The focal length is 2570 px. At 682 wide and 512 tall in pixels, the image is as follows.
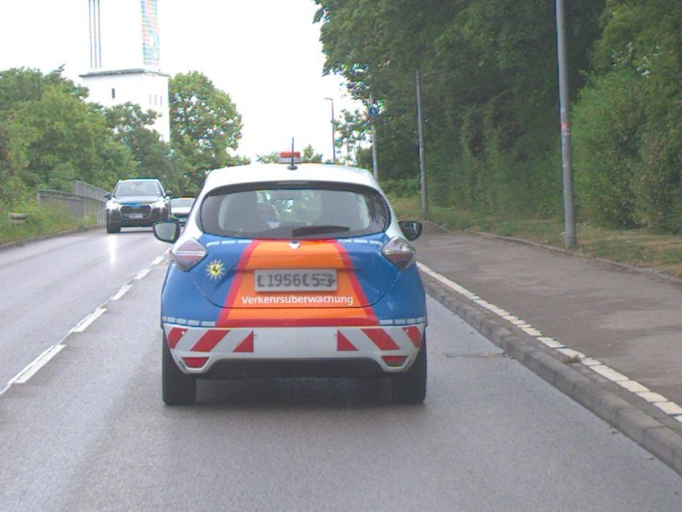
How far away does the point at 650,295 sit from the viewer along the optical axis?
86.3 feet

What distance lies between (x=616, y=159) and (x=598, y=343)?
23689mm

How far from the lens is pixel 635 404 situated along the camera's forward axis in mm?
15378

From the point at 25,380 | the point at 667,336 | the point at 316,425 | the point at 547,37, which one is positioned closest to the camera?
the point at 316,425

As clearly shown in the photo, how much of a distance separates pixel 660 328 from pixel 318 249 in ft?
22.5

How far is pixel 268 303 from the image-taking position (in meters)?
15.5

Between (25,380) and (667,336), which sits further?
(667,336)

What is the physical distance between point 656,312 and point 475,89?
1976 inches

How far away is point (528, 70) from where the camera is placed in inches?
2482

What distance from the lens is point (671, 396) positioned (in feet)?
51.3

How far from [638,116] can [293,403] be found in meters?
26.9

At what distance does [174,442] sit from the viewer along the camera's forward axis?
14.7m

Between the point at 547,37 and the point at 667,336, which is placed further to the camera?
the point at 547,37

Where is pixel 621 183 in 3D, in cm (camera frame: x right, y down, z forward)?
(474, -123, 4349)

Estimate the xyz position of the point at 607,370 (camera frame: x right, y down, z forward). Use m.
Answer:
(1.84, 0.78, 17.80)

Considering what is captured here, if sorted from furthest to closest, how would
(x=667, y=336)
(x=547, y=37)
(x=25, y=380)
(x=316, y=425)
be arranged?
1. (x=547, y=37)
2. (x=667, y=336)
3. (x=25, y=380)
4. (x=316, y=425)

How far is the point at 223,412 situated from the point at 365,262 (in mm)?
1338

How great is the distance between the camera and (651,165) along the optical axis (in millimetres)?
40608

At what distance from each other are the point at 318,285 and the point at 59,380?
385 centimetres

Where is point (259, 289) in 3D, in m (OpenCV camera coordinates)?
(-0.49, 0.20, 15.48)

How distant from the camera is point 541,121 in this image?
212ft

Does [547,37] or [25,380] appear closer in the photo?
[25,380]

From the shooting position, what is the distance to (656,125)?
4237 cm
